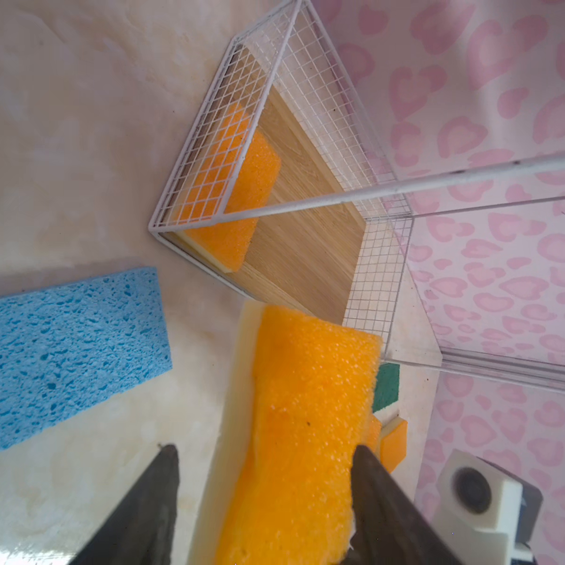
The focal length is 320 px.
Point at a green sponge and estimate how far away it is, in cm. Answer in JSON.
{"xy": [389, 371], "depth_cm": 55.5}
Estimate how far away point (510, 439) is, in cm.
75.9
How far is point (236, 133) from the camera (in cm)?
25.2
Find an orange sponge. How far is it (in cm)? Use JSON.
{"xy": [220, 242], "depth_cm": 25.8}
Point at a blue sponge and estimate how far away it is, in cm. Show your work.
Location: (37, 354)
Endpoints: (41, 290), (68, 417)
Size in pixels = √((68 - 41)² + (417 - 290)²) = 130 px
True size ≈ 7.4 cm
Depth = focal length × true size / size in pixels = 320 × 7.4 / 130 = 18.2 cm
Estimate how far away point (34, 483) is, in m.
0.196
